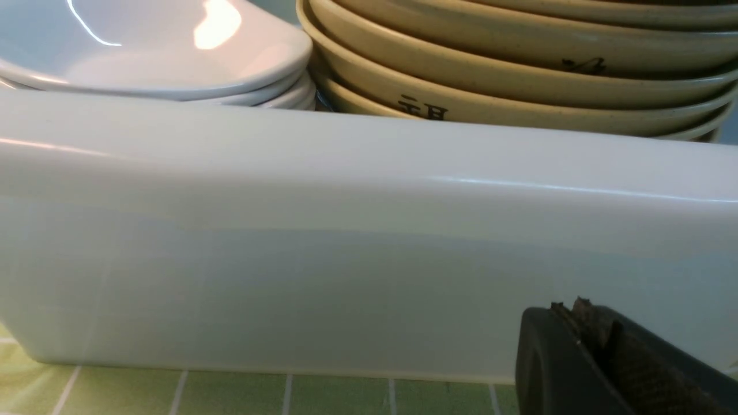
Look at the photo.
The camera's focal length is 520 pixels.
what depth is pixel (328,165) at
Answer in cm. Its depth is about 14.9 cm.
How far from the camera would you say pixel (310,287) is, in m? 0.183 m or so.
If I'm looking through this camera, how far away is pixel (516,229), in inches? That's 6.2 in.
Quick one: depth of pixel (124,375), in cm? That's 23.2 cm.
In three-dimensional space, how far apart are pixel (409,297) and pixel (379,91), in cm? Around 10.0 cm, point to point.
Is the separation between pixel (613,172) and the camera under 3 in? No.
